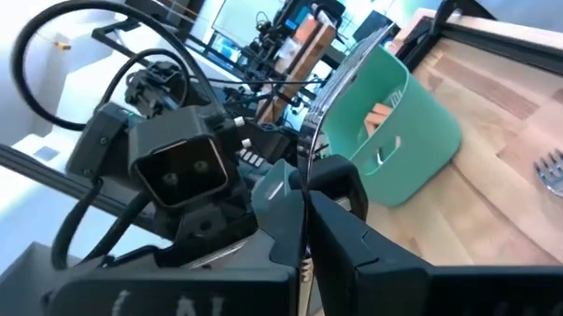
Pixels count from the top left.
So how far away from us is the surface at 160,168 in this picture?
A. 168 mm
B. 97 mm
A.
depth check: the surface at 220,182 beyond the surface at 13,273?
A. Yes
B. No
B.
Determine whether the surface at 413,310 is located at a distance greater than 21 mm from the camera.
A. No
B. Yes
B.
quick check: the surface at 337,221 or the surface at 485,249 closer to cam?
A. the surface at 337,221
B. the surface at 485,249
A.
What's the distance to the surface at 263,113 from the camera position?
A. 1846 mm
B. 830 mm
C. 1237 mm
D. 556 mm
A.
